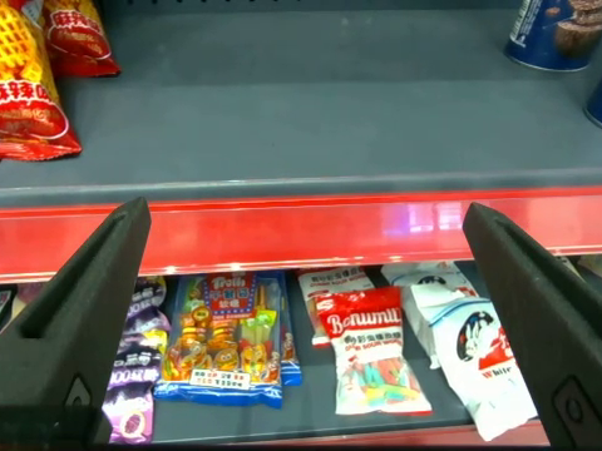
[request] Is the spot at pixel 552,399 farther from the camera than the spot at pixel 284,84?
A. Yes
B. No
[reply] B
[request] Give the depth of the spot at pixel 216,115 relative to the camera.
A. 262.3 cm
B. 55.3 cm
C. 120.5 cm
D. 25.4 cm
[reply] D
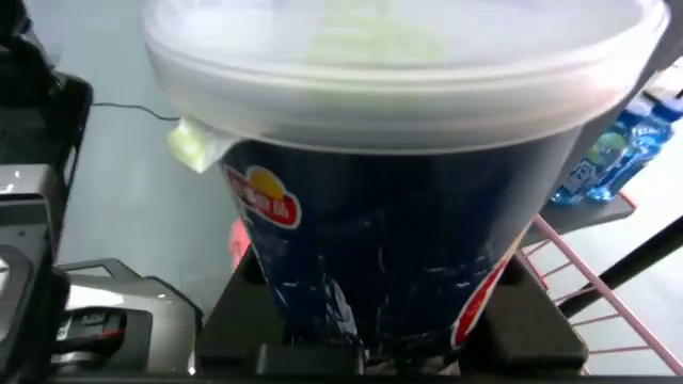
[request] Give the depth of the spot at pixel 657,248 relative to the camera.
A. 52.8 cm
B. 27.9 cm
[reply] A
